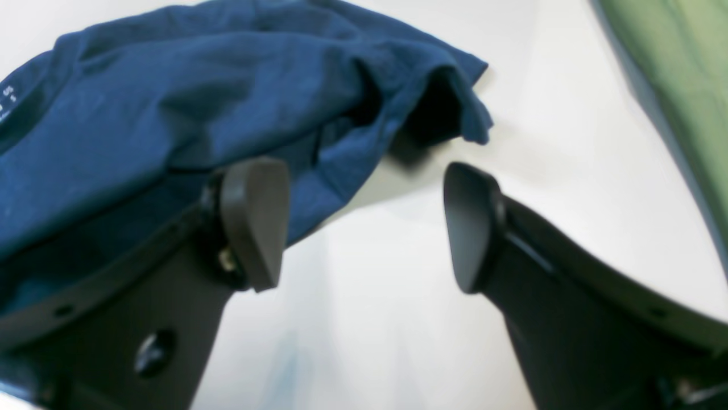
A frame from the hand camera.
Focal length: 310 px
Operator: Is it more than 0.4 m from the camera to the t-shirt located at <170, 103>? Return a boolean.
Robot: false
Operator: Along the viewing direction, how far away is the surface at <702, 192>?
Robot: 0.194 m
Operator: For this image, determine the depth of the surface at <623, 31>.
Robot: 0.222 m
